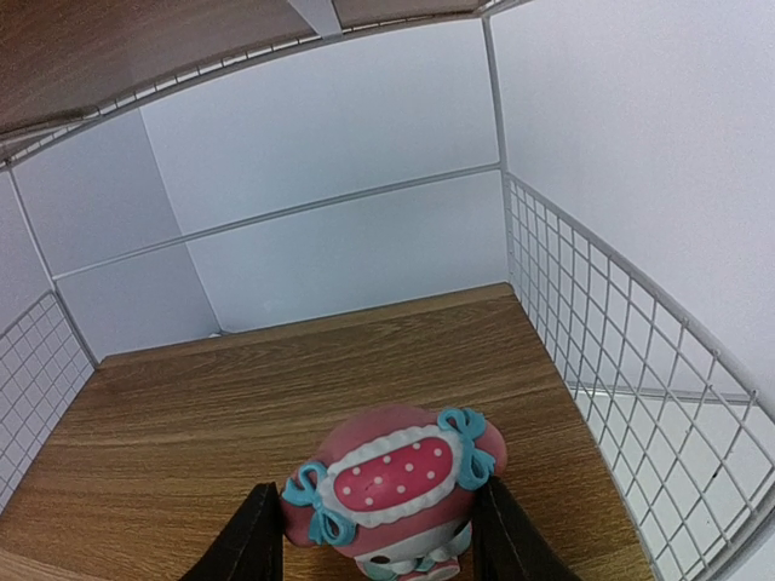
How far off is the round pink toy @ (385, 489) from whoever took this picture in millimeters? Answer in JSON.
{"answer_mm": 79}

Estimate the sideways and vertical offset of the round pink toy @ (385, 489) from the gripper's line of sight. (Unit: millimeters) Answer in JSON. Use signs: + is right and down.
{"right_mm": 2, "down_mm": -17}

